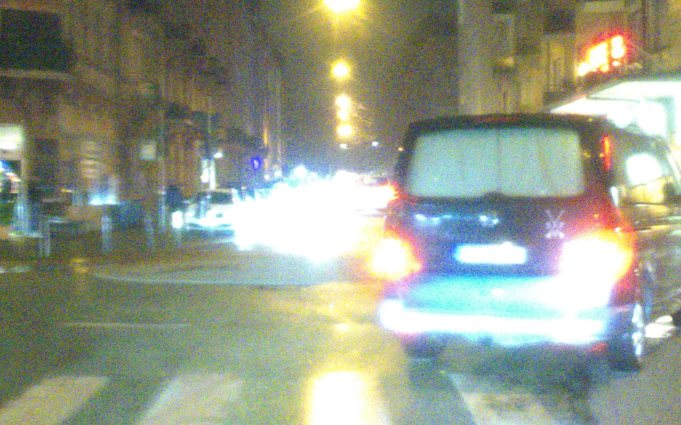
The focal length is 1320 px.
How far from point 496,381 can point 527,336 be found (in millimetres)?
553

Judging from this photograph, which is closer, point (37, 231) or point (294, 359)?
point (294, 359)

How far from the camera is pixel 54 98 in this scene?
120 feet

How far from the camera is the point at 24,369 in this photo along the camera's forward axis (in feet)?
34.2

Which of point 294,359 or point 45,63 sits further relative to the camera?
point 45,63

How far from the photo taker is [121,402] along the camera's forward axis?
8.73m

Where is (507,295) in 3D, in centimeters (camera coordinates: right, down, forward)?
(117, 58, 924)

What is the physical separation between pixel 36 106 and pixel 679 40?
678 inches

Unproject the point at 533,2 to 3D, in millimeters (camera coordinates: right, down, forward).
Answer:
(7992, -8651, 54453)

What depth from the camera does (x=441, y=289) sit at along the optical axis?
9.33 meters

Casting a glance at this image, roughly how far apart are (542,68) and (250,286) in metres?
38.6

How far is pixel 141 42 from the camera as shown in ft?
163

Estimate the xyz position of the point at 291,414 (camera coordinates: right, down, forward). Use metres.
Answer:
(-0.31, 1.27, 8.34)

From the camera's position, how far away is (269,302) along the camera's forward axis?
15281mm

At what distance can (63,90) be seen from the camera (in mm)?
36411

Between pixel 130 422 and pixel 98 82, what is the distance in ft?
110

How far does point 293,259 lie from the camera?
21420mm

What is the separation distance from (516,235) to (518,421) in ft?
4.83

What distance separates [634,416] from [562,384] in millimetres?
932

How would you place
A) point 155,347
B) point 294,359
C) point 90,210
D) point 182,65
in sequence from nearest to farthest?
point 294,359 < point 155,347 < point 90,210 < point 182,65

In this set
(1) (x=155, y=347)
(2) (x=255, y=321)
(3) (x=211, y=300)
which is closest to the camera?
(1) (x=155, y=347)

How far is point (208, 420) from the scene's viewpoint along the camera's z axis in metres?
8.13

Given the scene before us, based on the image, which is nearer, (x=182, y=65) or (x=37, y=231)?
(x=37, y=231)
